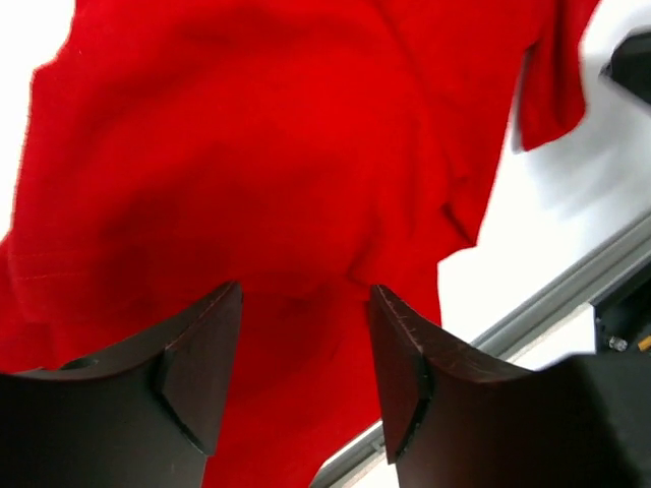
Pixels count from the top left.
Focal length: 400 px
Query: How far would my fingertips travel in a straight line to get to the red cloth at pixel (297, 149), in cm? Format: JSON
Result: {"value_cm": 7}
